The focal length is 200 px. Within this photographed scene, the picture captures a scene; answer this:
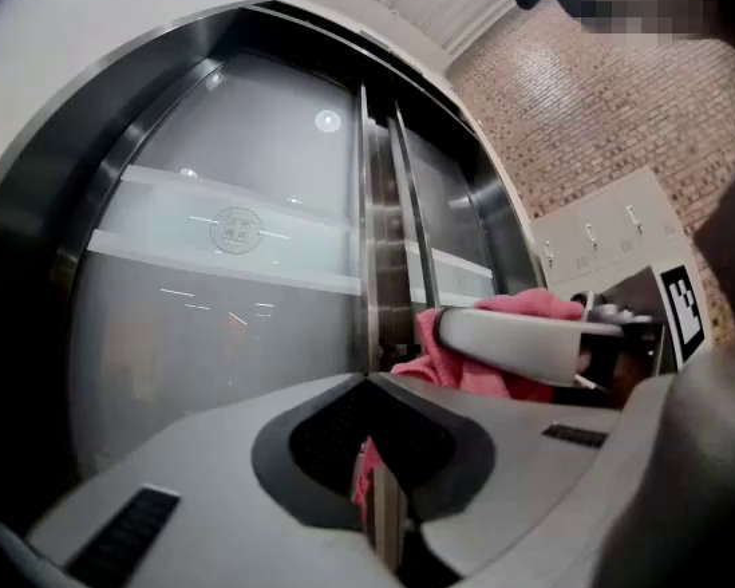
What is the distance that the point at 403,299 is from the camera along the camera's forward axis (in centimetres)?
64.4

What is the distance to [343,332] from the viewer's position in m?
0.519

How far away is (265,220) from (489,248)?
48.97 inches

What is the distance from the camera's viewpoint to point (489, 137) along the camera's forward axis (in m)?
1.657

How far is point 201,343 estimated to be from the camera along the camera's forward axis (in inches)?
13.37

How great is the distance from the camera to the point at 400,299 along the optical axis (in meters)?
0.636

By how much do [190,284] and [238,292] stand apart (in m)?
0.109

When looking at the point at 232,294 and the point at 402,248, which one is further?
the point at 402,248

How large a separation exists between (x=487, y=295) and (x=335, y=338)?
0.889 meters

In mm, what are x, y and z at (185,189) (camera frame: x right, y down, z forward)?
(-456, -256, 354)

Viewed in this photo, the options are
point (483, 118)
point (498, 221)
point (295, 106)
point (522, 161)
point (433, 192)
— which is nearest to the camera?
point (295, 106)

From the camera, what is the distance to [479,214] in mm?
1208

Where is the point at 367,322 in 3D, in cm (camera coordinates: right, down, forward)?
(0.0, 6.3, 45.3)

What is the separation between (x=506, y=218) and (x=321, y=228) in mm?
1171

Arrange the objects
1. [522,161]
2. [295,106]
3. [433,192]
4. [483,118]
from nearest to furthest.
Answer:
[295,106]
[433,192]
[522,161]
[483,118]

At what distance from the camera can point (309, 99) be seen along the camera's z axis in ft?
2.123

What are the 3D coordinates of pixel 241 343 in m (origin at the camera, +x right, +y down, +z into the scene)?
(-0.269, 0.112, 0.386)

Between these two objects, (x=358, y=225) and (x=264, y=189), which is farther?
(x=358, y=225)

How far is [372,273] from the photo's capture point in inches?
19.34

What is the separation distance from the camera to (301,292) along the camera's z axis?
483 mm

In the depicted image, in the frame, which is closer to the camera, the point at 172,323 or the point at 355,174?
the point at 172,323

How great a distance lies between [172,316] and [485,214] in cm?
160.4

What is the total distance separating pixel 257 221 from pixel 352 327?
374mm
